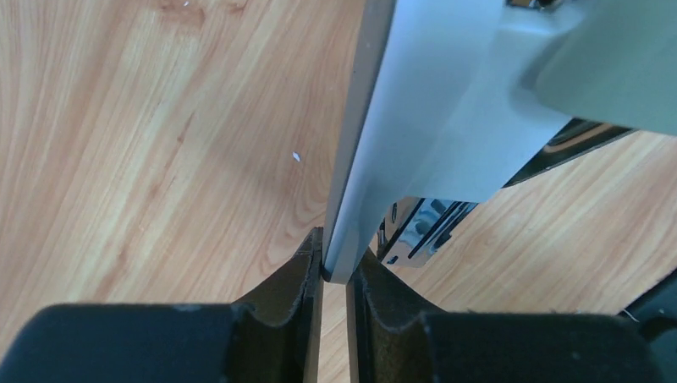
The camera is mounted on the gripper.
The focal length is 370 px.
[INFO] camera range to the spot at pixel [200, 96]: 0.20 m
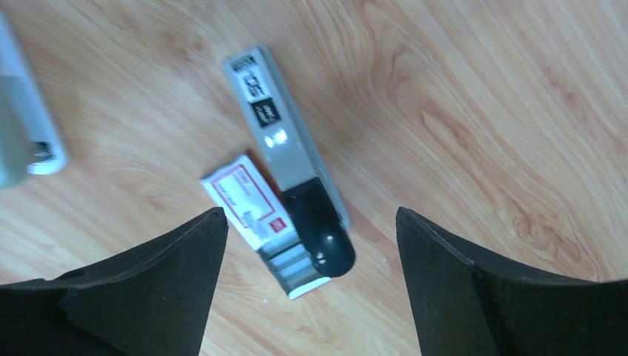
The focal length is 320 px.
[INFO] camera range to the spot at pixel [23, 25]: 0.19 m
